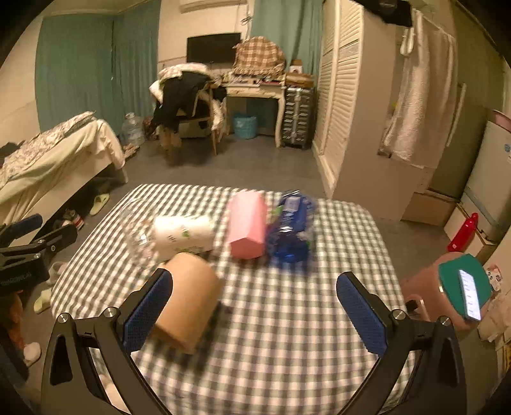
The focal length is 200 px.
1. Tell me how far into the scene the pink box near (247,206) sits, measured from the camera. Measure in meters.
about 0.300 meters
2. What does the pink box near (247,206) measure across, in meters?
about 0.055 meters
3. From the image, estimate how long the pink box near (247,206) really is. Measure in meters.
about 0.107 meters
